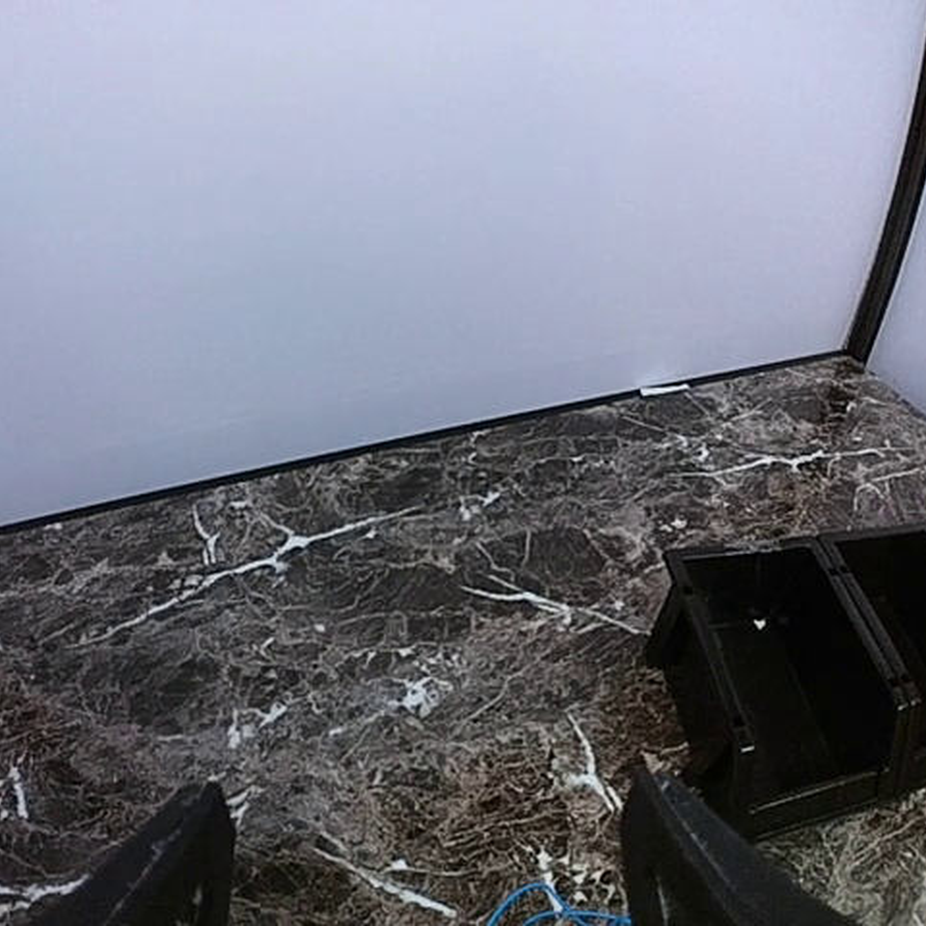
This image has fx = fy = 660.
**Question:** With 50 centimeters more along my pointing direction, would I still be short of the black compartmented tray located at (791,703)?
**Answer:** Nope.

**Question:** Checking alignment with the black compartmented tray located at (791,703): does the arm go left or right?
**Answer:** Right.

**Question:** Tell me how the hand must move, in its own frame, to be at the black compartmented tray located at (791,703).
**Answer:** Right 25.1 centimeters, down 21.2 centimeters and forward 21.8 centimeters.

